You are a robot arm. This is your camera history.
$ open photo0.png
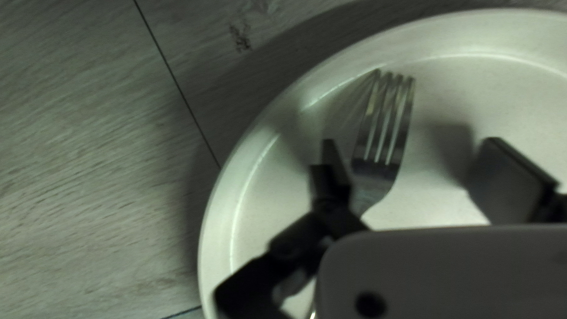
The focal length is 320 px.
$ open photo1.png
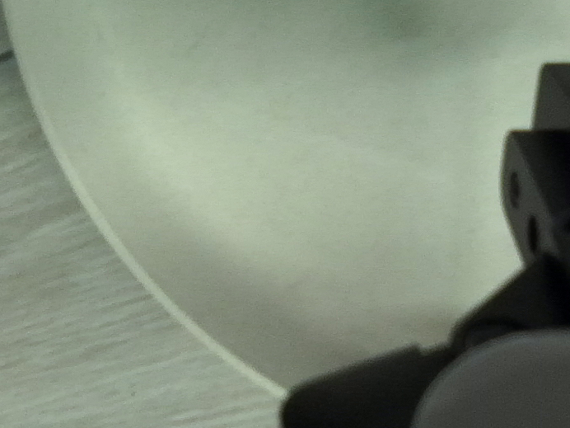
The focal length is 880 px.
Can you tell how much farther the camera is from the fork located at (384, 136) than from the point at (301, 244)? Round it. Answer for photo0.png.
roughly 0.04 meters
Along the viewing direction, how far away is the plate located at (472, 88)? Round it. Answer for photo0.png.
roughly 0.15 meters
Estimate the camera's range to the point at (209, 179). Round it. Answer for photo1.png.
roughly 0.22 meters
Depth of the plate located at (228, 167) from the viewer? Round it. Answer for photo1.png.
roughly 0.22 meters
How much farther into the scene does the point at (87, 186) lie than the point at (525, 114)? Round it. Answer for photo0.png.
roughly 0.03 meters
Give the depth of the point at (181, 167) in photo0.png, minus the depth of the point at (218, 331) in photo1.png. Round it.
-0.04 meters
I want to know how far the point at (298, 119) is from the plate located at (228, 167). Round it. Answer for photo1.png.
roughly 0.02 meters
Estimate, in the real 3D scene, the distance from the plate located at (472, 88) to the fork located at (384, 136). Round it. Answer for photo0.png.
roughly 0.05 meters
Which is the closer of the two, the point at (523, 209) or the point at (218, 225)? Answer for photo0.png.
the point at (523, 209)
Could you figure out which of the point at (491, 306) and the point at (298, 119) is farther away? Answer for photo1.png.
the point at (298, 119)
